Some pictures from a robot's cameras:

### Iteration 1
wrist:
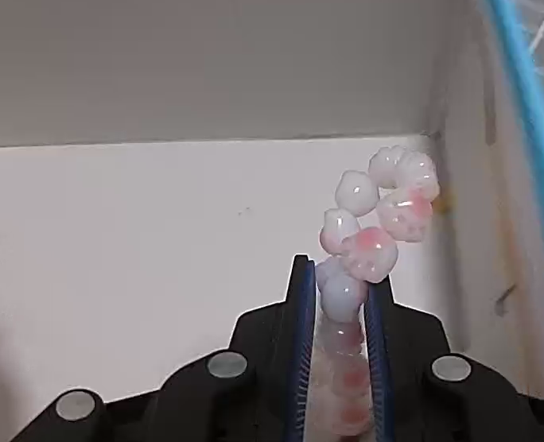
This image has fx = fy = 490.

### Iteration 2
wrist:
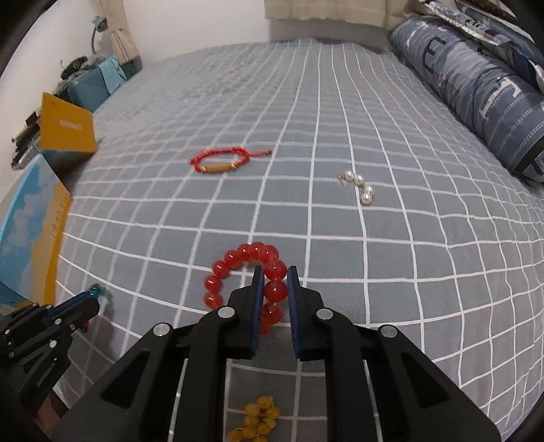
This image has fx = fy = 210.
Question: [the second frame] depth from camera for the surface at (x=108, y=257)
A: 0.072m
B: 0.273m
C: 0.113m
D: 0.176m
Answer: D

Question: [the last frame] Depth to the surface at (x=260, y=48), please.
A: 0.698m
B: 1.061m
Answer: A

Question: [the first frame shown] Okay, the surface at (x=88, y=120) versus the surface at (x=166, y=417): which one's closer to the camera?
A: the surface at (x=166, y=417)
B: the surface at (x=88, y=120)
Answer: A

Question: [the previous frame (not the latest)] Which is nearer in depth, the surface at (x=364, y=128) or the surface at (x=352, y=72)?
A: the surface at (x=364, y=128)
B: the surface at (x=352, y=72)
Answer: B

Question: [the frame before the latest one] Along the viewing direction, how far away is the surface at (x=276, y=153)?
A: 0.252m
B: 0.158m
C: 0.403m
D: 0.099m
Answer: A

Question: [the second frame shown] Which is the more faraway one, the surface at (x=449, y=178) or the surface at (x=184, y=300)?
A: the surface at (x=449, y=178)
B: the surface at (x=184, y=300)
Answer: A

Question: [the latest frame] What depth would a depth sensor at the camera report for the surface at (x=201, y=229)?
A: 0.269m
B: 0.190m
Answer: B

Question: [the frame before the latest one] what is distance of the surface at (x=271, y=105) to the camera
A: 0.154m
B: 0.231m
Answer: B

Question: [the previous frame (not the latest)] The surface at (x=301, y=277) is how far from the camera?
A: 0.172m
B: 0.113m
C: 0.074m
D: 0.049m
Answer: B

